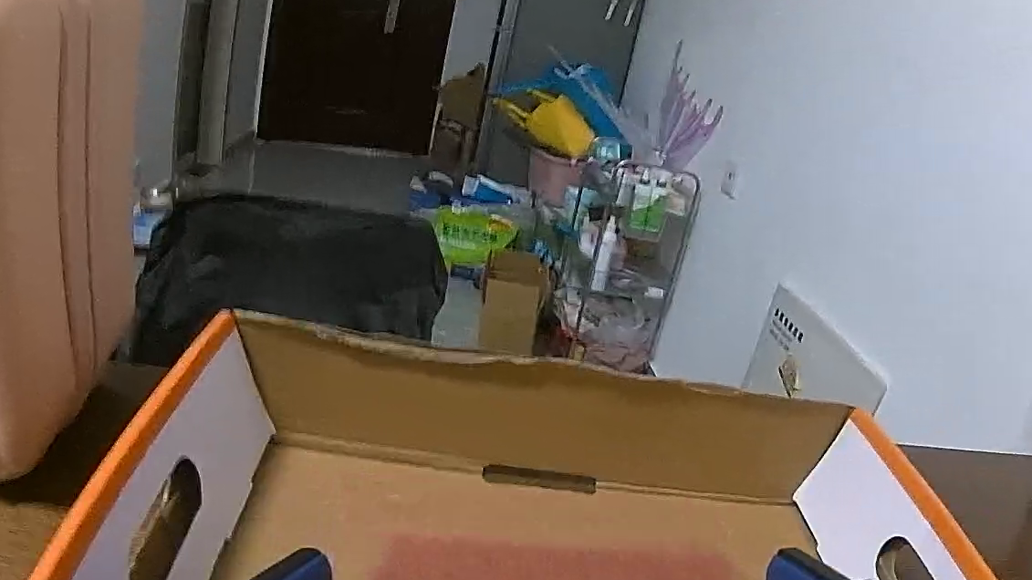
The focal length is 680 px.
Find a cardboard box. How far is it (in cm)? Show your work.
Position in the image: (516, 282)
Edges: (482, 299), (542, 306)
Apparent size = √((542 − 482)² + (306 − 299)²) = 60 px
Physical size ≈ 17.3 cm
Distance from the camera = focal length × physical size / apparent size = 680 × 17.3 / 60 = 196.1 cm
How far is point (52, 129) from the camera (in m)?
0.20
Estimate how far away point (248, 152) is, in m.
3.78
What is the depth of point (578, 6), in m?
2.42
